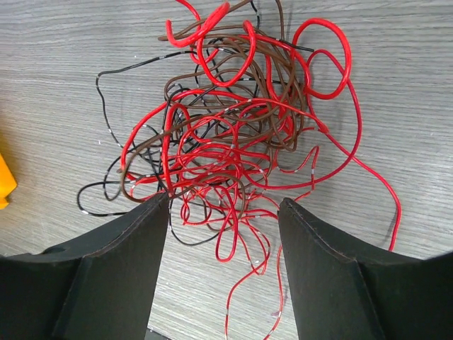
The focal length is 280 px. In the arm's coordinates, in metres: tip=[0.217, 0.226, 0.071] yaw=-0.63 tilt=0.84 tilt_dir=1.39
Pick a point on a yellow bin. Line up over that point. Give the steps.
Yellow bin: pixel (8, 184)
Spot straight below the gripper: (255, 186)
Offset right in the image ≈ -0.279 m
Offset up in the image ≈ -0.021 m
Image right, in the arm's axes = (cos(yaw), sin(yaw)) = (cos(-0.63), sin(-0.63)) = (0.808, -0.589)
Image up, in the arm's axes = (-sin(yaw), cos(yaw)) = (0.589, 0.808)
Move = offset right × image right + offset up × image up = -0.279 × (0.808, -0.589) + (-0.021) × (0.589, 0.808) = (-0.238, 0.147) m
Goal = tip + move = (0.217, 0.226) + (-0.238, 0.147) = (-0.021, 0.373) m
Length of the move = √((-0.238)² + 0.147²) = 0.280 m
Lined up to begin with (within 0.02 m)? 0.280 ≥ 0.02, so no
